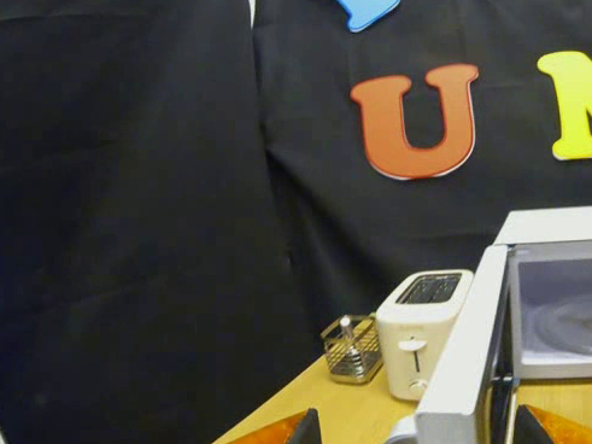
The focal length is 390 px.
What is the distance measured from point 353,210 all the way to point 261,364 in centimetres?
49.5

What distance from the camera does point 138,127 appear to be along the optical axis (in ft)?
2.55

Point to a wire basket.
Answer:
[352, 349]

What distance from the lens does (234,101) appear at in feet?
3.05

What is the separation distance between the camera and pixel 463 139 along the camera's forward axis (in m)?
0.78

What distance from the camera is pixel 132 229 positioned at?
2.520 ft

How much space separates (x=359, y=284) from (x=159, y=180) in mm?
563

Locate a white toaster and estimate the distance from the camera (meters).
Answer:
(421, 331), 0.453 meters

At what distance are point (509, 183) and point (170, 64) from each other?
844mm

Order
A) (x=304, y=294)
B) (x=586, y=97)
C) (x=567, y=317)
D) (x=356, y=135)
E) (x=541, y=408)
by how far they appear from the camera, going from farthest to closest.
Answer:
1. (x=304, y=294)
2. (x=356, y=135)
3. (x=586, y=97)
4. (x=567, y=317)
5. (x=541, y=408)

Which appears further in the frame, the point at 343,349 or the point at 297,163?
the point at 297,163

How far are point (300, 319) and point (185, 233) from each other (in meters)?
0.40

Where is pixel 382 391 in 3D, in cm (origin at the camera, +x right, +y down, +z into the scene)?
(11.9, 29.5, 52.9)

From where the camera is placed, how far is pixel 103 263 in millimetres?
724

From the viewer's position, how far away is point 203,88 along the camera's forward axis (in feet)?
2.87

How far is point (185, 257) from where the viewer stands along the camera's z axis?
2.745 feet

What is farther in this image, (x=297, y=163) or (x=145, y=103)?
(x=297, y=163)

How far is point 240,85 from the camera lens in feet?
3.08

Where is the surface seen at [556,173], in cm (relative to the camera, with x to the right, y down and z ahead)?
(54.5, -13.3, 68.2)
